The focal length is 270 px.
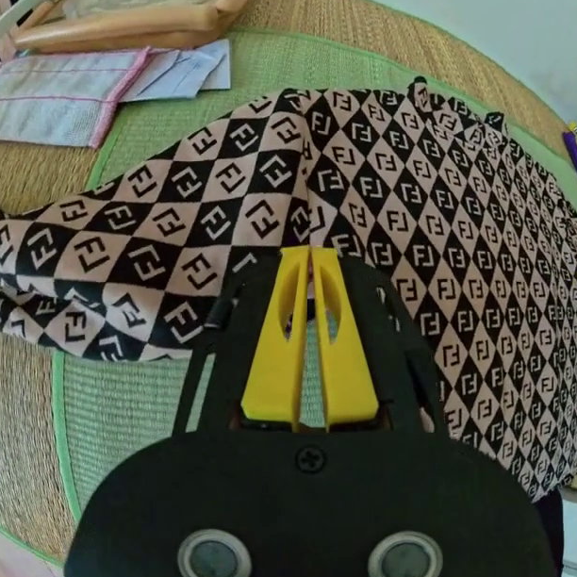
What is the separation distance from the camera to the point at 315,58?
29.0cm

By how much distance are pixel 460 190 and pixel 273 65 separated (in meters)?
0.309

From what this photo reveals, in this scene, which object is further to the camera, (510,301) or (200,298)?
(510,301)

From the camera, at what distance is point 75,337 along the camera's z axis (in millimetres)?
184

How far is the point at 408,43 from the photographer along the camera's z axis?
1.137 ft

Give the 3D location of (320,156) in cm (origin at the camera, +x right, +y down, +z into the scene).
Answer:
(3.1, -13.6, 25.1)

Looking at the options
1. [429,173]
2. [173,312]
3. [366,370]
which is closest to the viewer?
[366,370]

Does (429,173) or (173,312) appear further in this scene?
(429,173)

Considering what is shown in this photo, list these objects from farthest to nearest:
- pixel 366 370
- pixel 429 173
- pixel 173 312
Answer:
pixel 429 173, pixel 173 312, pixel 366 370

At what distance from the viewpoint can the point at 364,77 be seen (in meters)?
0.302

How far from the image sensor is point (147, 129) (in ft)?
0.767

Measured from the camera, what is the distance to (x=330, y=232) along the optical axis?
0.232 meters

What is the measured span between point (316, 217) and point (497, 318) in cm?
27.5

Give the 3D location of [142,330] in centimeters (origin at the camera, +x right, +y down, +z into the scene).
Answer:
(-11.2, 3.4, 18.8)

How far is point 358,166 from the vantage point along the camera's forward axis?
10.55 inches

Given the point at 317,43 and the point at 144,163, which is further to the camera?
the point at 317,43

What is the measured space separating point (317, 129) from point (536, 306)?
0.419 m

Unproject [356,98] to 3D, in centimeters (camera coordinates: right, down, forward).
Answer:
(8.2, -23.4, 26.8)

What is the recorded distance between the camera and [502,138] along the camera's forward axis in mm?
325

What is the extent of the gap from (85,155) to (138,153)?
6.7cm

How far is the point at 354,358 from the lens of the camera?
0.076 metres

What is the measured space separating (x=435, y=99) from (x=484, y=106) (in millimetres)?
192

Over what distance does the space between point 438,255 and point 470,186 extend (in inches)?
5.49
